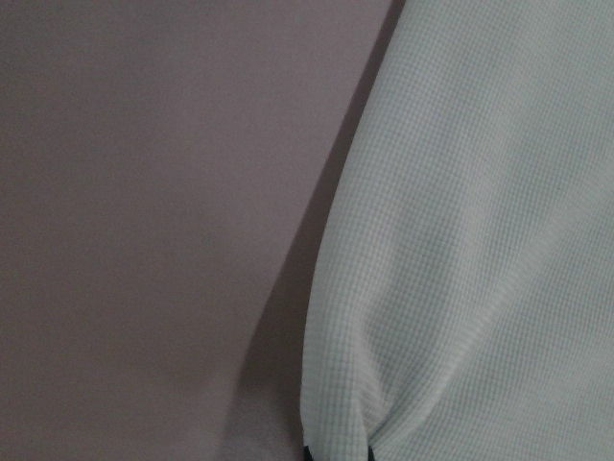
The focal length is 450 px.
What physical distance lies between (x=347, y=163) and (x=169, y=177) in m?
0.065

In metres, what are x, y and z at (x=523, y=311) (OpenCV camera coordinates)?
(0.088, 0.032, 0.181)

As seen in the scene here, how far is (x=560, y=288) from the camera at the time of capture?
0.188 meters

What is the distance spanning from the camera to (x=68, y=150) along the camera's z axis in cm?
15.3

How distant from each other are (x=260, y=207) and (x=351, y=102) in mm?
56

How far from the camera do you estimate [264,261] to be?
16.4 centimetres

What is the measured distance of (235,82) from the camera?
16.7cm

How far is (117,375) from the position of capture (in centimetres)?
15.1

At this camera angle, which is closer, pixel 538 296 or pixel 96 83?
pixel 96 83

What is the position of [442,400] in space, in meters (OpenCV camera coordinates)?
(0.050, 0.062, 0.166)

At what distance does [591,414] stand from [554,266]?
0.211 ft

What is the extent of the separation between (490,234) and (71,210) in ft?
0.510

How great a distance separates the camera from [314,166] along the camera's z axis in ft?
0.561

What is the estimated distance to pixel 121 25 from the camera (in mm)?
159

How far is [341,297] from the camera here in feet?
0.507

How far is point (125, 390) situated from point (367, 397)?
0.083 m

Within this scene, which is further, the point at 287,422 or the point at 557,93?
the point at 557,93

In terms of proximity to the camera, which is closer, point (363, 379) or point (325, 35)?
point (363, 379)

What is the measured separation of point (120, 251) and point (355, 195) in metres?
0.085

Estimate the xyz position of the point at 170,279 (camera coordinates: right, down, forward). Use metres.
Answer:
(-0.048, 0.016, 0.157)

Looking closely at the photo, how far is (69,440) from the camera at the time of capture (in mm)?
147
